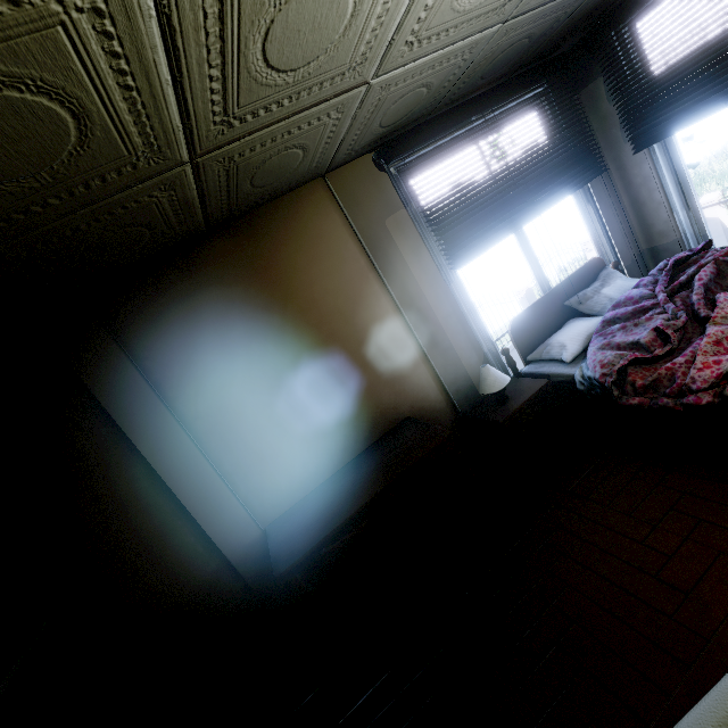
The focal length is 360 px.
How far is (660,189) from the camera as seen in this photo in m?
3.61

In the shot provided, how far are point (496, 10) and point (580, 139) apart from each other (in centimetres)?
206

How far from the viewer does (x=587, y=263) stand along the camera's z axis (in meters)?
3.65

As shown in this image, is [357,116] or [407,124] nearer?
[357,116]

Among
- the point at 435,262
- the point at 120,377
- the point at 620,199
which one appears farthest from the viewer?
the point at 620,199

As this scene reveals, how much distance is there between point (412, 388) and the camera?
3.13 m

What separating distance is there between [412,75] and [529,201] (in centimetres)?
167

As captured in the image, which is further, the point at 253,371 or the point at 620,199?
the point at 620,199

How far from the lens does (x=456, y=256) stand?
297 centimetres

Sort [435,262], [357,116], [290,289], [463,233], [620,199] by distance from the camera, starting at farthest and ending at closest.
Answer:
[620,199], [435,262], [463,233], [290,289], [357,116]

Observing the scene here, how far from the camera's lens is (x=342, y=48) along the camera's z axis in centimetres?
147

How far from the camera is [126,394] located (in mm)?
2400

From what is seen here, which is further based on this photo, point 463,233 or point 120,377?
point 463,233

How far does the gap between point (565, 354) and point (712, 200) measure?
9.90 metres

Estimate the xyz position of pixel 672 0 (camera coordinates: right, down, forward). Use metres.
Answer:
(2.29, -2.70, 2.70)

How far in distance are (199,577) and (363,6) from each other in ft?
10.8

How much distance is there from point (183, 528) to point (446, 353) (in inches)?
96.6

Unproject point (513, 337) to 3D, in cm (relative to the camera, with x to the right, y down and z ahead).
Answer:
(138, -25, 337)

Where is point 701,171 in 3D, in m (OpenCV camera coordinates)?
(18.59, -10.63, 20.06)

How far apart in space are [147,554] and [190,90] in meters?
2.70

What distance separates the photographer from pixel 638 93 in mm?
3150

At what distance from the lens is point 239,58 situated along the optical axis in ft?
3.94

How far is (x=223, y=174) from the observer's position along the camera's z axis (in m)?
1.88
